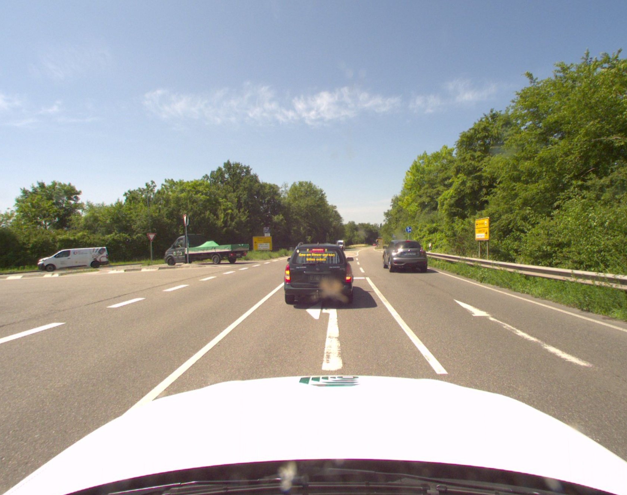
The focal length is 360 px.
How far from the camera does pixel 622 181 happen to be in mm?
10099

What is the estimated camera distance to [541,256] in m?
13.3

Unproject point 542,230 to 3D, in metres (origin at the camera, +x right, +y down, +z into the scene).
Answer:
(8.17, -0.63, 12.74)

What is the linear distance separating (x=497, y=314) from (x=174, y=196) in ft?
152

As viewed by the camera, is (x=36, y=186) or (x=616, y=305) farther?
(x=36, y=186)

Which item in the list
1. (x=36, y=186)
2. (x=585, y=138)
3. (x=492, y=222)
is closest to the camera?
(x=585, y=138)

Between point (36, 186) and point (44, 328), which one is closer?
point (44, 328)

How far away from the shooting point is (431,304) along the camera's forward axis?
847 centimetres

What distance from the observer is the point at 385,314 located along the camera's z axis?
7472 mm

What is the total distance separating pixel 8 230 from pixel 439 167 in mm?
45145

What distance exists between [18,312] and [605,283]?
12.7 m

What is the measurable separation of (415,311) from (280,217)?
60607 mm

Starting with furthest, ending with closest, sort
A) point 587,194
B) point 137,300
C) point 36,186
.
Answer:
1. point 36,186
2. point 587,194
3. point 137,300

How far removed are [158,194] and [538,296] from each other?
50000 mm

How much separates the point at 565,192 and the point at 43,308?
16586 mm

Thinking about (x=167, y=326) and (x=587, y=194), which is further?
(x=587, y=194)

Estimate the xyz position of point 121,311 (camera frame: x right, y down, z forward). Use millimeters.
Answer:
(-4199, 1392, 8169)

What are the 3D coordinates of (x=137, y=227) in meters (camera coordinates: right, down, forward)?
(-20.04, -2.25, 42.21)

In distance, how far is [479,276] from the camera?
12835mm

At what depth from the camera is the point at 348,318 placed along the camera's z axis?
7186mm

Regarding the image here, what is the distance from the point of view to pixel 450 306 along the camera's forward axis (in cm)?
826

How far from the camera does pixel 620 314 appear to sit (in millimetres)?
6653

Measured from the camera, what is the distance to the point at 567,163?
13.3m
